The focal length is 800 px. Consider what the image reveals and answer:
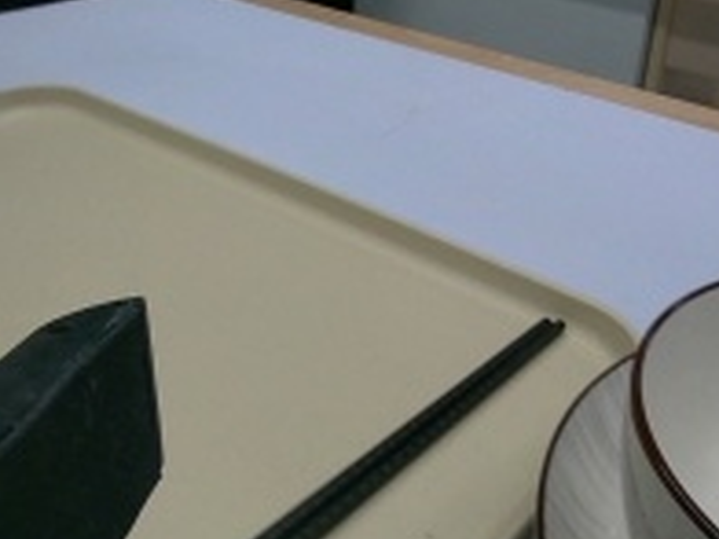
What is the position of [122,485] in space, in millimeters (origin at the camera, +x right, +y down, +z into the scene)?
(-24, 23, 85)

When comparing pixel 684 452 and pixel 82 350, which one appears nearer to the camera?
pixel 82 350

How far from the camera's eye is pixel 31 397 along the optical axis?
0.236 ft

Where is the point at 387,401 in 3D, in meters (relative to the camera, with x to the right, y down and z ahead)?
(0.009, 0.041, 0.245)

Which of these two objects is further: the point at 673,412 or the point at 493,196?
the point at 493,196

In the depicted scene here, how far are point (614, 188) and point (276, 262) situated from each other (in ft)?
0.556

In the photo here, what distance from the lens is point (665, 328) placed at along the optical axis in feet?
0.534

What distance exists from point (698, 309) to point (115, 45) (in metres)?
0.498

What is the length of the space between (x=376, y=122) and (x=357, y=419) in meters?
0.248

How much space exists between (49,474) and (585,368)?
212mm

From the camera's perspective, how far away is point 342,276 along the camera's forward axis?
306 mm

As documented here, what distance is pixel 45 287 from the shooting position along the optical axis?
0.302 meters

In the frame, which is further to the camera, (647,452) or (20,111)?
(20,111)

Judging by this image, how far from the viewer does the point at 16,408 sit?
70 mm

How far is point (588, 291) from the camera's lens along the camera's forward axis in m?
0.300

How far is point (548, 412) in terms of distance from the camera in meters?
0.239

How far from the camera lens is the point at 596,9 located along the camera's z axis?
1470 millimetres

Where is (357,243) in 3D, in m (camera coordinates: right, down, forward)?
(0.000, -0.010, 0.328)

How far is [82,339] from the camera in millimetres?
82

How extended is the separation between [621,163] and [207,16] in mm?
375

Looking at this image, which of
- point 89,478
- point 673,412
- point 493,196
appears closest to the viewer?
point 89,478

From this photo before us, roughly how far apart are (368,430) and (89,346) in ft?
0.527

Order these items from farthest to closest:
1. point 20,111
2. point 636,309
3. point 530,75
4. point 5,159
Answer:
point 530,75 > point 20,111 > point 5,159 > point 636,309
